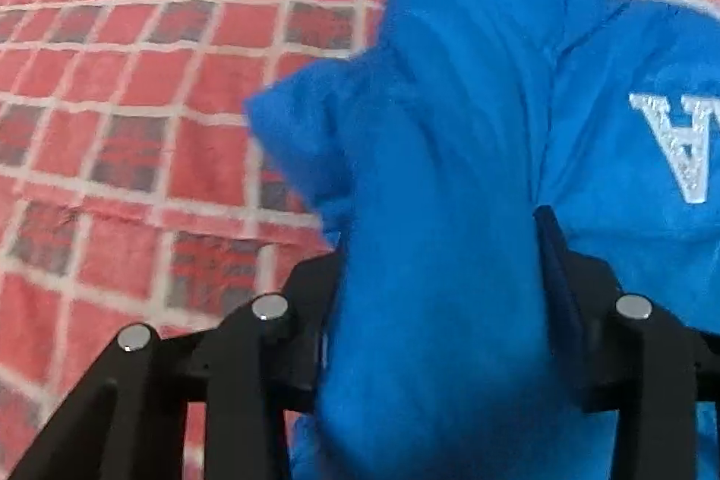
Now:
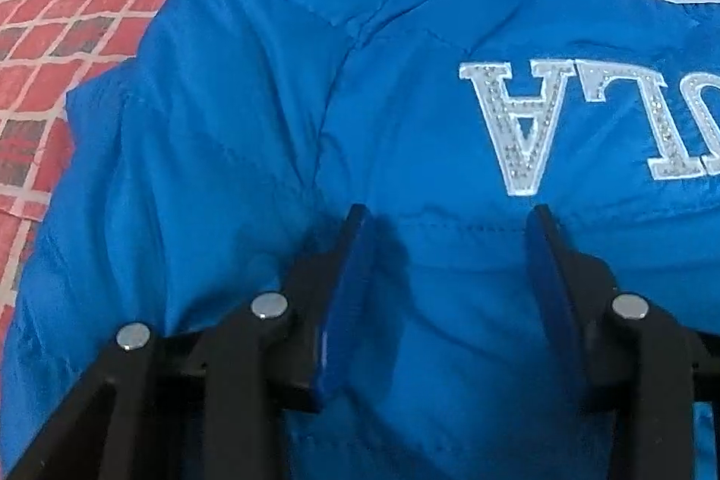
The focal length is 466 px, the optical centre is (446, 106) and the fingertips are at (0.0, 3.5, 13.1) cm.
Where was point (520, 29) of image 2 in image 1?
[666, 66]
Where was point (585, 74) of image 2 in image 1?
[719, 112]
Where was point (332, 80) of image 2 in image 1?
[548, 104]
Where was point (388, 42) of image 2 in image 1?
[580, 70]
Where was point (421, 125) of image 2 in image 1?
[614, 146]
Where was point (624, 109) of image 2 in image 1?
out of view
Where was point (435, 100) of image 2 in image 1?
[621, 125]
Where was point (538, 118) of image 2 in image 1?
[694, 145]
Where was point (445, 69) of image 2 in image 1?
[622, 98]
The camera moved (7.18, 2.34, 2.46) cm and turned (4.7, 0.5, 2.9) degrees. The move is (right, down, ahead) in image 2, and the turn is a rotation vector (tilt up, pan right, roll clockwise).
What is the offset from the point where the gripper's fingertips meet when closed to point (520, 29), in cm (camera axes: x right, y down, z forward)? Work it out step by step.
Same point in image 1: (666, 66)
Lens distortion: too large to triangulate
Estimated depth ≈ 17.5 cm
Right of the camera = (x − centre x) × depth / focal length = (520 − 446) × 17.5 / 466 = 2.8 cm
Down from the camera = (y − centre y) × depth / focal length = (29 − 106) × 17.5 / 466 = -2.9 cm
From the fingertips = (right, down, depth) − fingertips = (2.8, -2.9, 17.5) − (0.0, 3.5, 13.1) = (2.8, -6.4, 4.4) cm
Would closing now pinch that exact spot? no
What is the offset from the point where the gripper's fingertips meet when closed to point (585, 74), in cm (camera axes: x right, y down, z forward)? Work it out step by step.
Same point in image 1: (719, 112)
Lens distortion: too large to triangulate
Estimated depth ≈ 16.0 cm
Right of the camera = (x − centre x) × depth / focal length = (585 − 446) × 16.0 / 466 = 4.8 cm
Down from the camera = (y − centre y) × depth / focal length = (74 − 106) × 16.0 / 466 = -1.1 cm
From the fingertips = (right, down, depth) − fingertips = (4.8, -1.1, 16.0) − (0.0, 3.5, 13.1) = (4.8, -4.6, 2.9) cm
Would closing now pinch that exact spot? no
